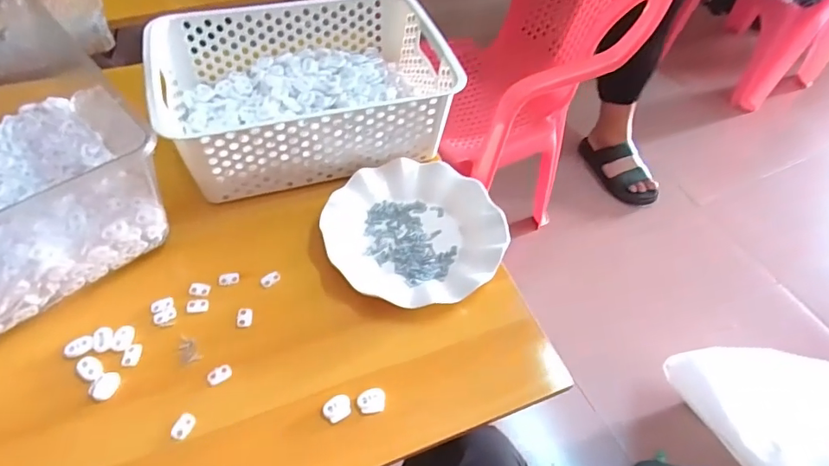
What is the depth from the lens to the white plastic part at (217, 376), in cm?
43.5
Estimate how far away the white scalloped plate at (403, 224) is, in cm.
52.8
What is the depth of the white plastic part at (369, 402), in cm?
42.7
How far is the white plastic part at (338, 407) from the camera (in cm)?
42.1
